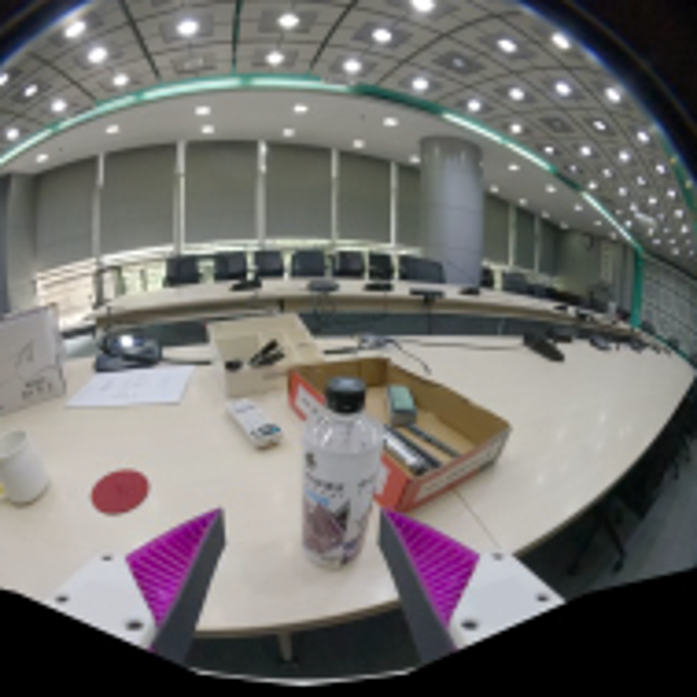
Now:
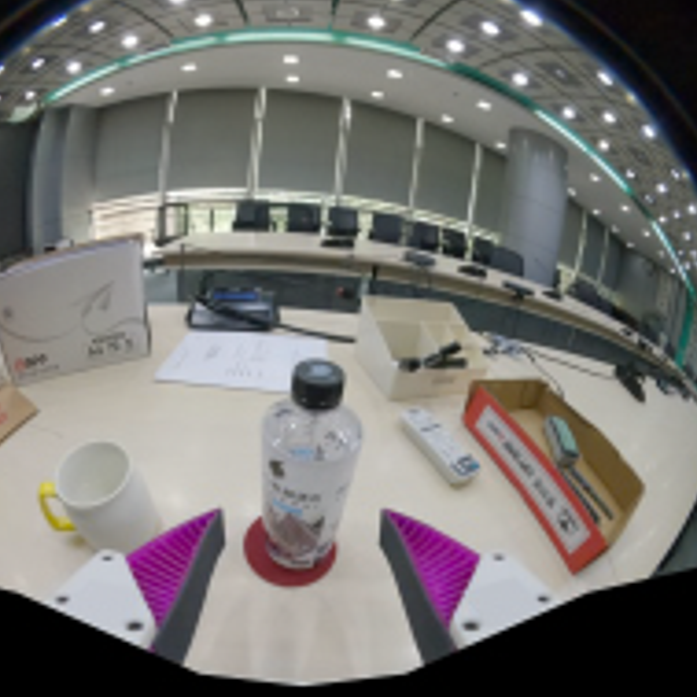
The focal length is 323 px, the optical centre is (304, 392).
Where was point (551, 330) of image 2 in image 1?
[476, 326]
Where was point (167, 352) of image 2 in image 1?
[76, 389]
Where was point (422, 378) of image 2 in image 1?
[250, 375]
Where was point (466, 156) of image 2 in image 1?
[382, 177]
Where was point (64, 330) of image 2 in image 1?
[5, 378]
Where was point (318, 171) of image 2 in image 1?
[241, 218]
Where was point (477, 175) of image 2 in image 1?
[395, 194]
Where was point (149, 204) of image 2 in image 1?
[86, 270]
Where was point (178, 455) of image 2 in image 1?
[69, 449]
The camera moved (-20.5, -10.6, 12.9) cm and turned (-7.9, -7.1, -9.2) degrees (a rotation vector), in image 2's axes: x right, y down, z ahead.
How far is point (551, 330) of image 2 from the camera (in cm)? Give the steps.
Match in image 1: (476, 326)
Lens distortion: too large to triangulate
Estimated depth ≈ 218.7 cm
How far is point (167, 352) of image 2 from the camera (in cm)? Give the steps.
Match in image 1: (76, 389)
Lens distortion: too large to triangulate
Estimated depth ≈ 58.1 cm
